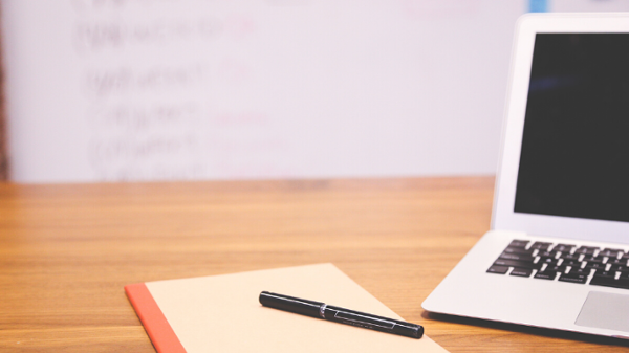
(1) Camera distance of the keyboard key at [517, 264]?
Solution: 650 mm
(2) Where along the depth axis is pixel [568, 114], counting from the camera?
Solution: 716 mm
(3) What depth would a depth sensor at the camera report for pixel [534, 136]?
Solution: 733 mm
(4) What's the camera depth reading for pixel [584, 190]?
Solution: 712 mm
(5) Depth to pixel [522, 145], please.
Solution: 737 mm
